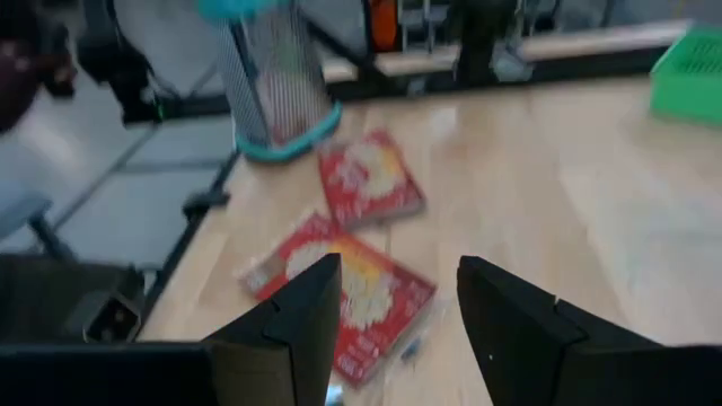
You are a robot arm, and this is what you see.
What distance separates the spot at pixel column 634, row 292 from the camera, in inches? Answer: approximately 11.5 in
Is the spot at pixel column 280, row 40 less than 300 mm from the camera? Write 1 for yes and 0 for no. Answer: 0
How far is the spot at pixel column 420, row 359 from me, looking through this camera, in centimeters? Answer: approximately 28.0 cm
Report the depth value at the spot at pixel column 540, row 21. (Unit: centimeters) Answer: approximately 189.9 cm
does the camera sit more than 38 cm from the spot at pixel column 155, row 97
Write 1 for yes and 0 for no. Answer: 1
